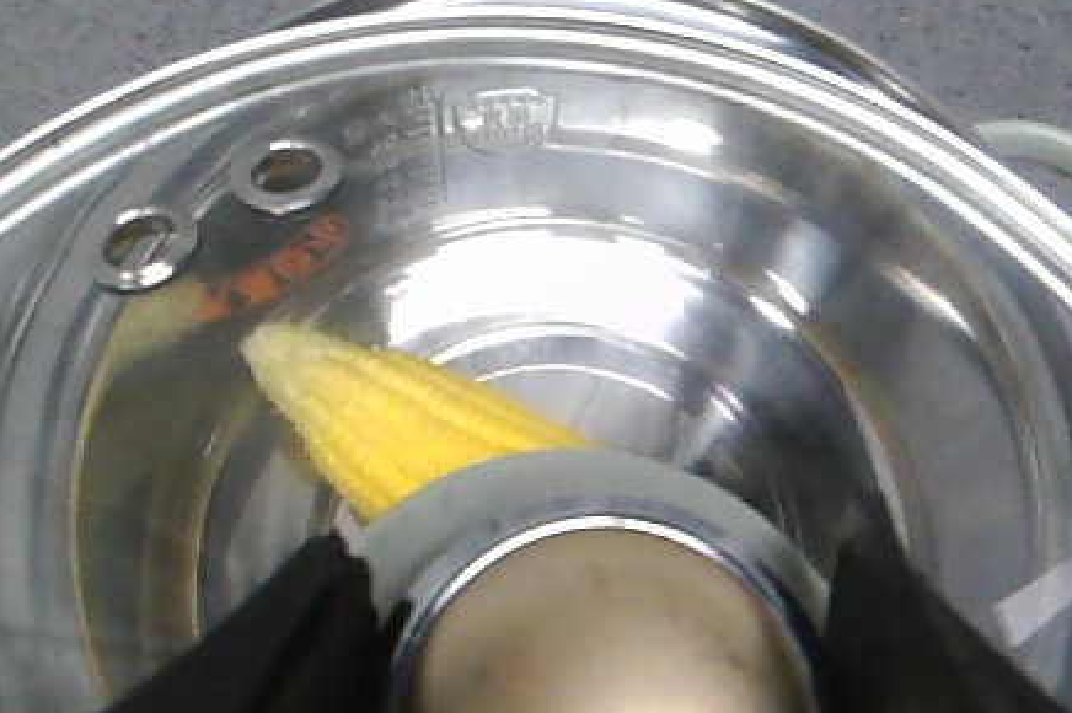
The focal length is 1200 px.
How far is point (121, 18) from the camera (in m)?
0.446
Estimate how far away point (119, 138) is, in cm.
17.1
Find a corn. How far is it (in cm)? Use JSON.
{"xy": [387, 421], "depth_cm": 25.5}
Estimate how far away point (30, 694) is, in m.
0.223
